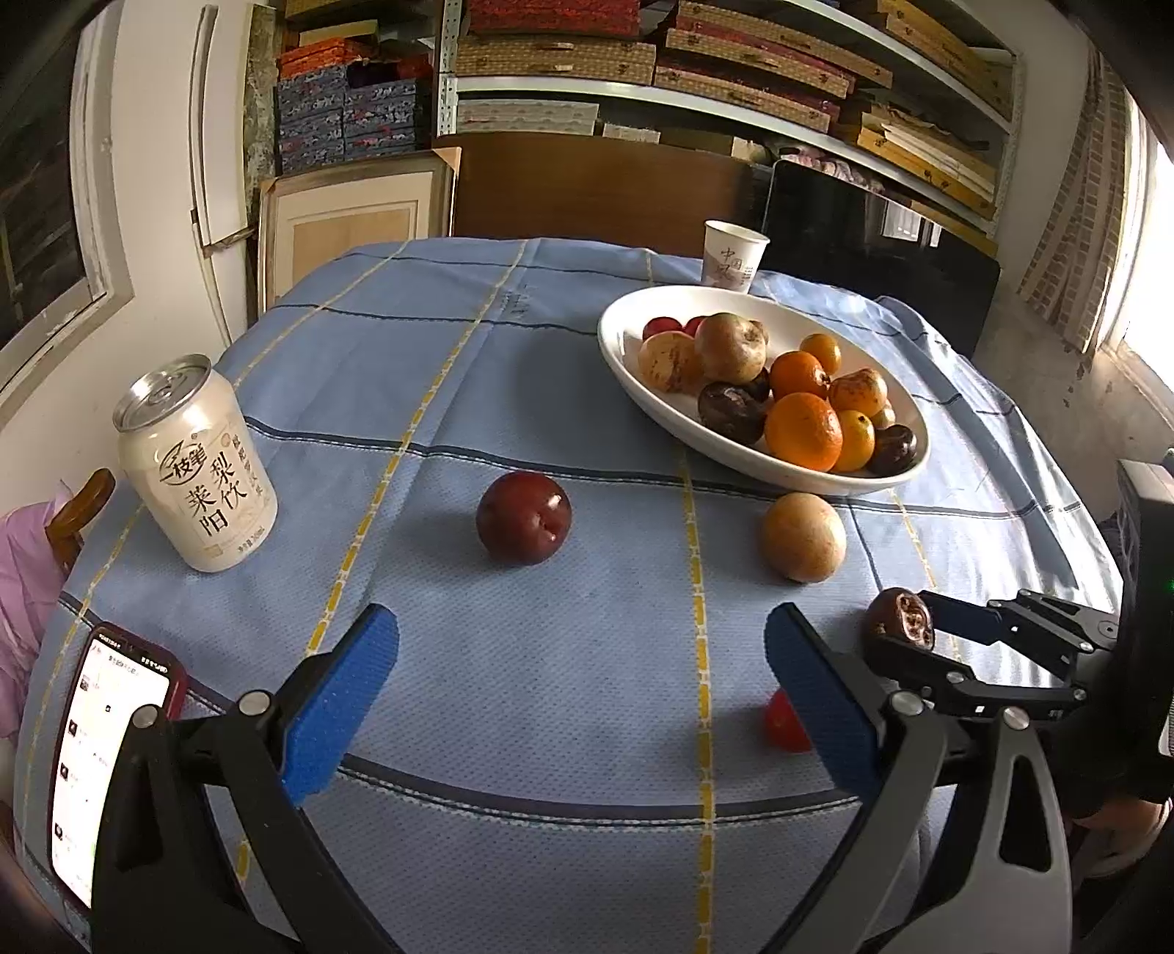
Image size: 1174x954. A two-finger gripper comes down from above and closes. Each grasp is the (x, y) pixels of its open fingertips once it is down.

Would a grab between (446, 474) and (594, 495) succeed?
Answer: No

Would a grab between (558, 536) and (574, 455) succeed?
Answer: No

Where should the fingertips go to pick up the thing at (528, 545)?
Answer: [[479, 481], [588, 592]]

